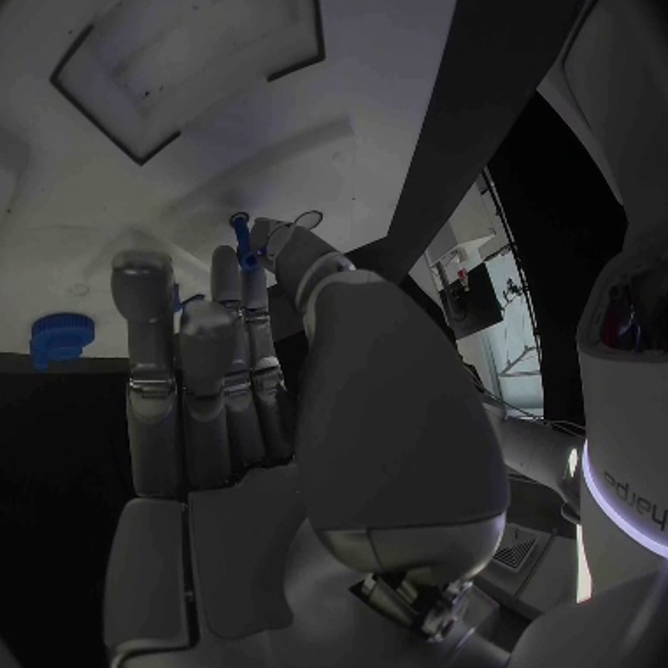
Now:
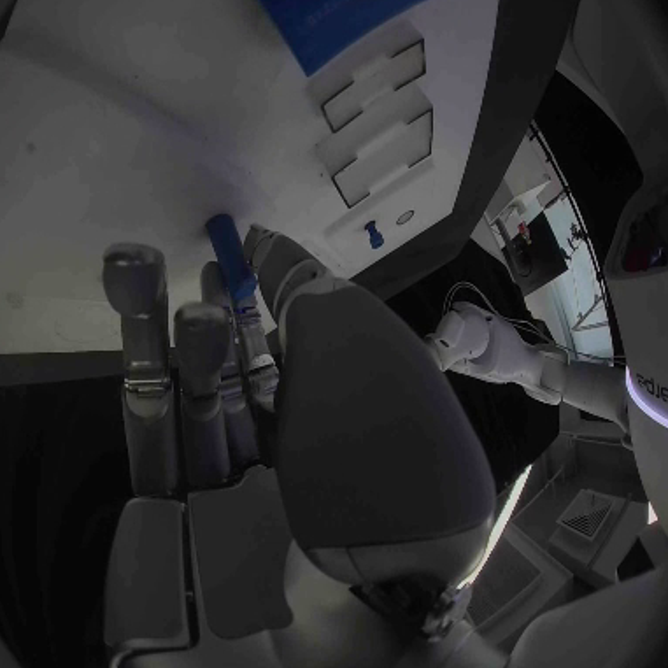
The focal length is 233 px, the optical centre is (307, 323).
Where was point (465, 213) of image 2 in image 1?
[405, 246]
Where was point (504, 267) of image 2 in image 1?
[439, 309]
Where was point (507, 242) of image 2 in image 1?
[445, 286]
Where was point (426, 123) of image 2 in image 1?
out of view
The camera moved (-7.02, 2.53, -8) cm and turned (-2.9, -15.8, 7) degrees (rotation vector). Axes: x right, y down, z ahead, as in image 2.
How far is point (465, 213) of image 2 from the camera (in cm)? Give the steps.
In image 1: (405, 246)
Lens distortion: too large to triangulate
Depth ≈ 31.7 cm
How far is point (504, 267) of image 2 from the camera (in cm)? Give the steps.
In image 1: (439, 309)
Lens distortion: too large to triangulate
Depth ≈ 116.2 cm
